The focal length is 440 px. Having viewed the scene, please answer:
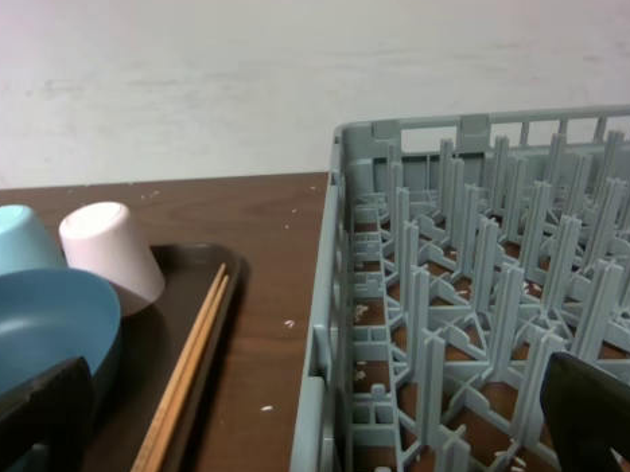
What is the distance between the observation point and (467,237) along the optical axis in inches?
15.13

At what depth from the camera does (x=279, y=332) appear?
34.8 cm

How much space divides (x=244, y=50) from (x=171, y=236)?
0.25 meters

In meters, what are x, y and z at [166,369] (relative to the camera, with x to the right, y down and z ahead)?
(-0.109, 0.098, 0.322)

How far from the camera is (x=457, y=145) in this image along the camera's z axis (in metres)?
0.47

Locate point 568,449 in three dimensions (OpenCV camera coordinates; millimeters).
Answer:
(49, 41, 82)

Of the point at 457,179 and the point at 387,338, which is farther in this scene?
the point at 457,179

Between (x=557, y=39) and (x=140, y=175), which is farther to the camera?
(x=140, y=175)

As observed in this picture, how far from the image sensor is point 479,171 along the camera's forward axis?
0.48 metres

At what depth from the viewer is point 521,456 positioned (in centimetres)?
24.1

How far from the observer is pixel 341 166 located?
1.294ft

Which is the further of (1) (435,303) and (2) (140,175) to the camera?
(2) (140,175)

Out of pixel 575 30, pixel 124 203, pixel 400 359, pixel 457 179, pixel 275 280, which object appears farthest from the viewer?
pixel 124 203

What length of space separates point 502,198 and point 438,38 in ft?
0.69

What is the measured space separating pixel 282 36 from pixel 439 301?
1.237 ft

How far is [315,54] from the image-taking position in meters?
0.54

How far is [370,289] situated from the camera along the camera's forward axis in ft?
1.24

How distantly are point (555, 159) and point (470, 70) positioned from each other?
0.547 feet

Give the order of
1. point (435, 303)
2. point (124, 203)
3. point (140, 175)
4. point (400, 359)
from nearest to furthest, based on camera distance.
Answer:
point (400, 359) < point (435, 303) < point (124, 203) < point (140, 175)

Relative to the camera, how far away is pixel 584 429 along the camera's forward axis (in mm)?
77

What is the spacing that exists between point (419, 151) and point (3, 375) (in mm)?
448

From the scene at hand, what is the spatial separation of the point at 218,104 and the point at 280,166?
0.385 ft

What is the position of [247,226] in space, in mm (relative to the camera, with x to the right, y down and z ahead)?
(-78, -11, 504)
